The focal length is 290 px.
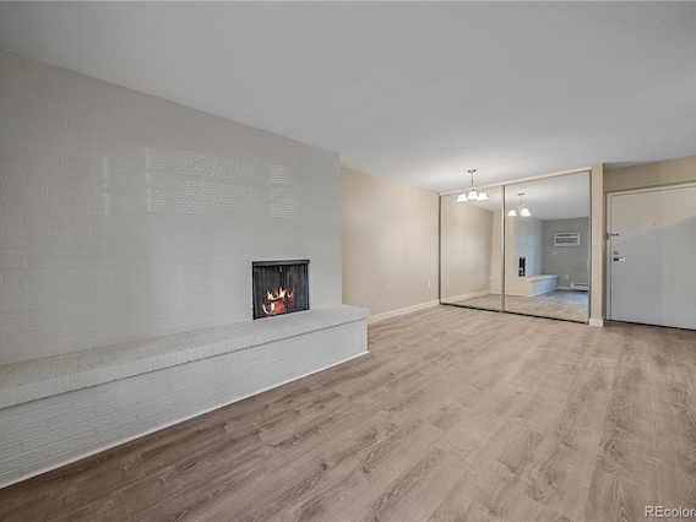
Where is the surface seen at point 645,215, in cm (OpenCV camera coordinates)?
(459, -71, 475)

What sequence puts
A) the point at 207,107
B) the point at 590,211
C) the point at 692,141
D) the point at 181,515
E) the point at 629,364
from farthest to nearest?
1. the point at 590,211
2. the point at 692,141
3. the point at 629,364
4. the point at 207,107
5. the point at 181,515

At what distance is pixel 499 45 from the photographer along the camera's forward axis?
1880mm

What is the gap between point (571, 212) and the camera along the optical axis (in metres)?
5.06

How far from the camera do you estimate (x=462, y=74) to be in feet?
7.11

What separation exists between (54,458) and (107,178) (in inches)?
73.3

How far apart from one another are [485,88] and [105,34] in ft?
8.74

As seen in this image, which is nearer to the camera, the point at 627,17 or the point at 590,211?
the point at 627,17

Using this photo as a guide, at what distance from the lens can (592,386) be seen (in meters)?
2.66

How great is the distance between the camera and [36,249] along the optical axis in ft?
5.88

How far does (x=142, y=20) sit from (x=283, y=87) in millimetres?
960

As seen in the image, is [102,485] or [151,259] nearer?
[102,485]

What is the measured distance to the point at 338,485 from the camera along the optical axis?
150cm

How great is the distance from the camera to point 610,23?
1742 mm

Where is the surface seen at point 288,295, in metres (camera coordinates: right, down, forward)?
(-0.70, 0.40, 3.27)

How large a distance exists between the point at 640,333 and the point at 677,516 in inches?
155

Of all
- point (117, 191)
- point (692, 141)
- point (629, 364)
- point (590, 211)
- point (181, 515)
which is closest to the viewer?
point (181, 515)

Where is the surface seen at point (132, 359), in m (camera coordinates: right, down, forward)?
(-1.46, 0.66, 1.85)

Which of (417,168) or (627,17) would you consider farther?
(417,168)

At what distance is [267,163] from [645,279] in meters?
5.92

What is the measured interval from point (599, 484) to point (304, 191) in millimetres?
3276

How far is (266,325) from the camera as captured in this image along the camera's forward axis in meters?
2.71

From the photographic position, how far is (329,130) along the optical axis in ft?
10.1
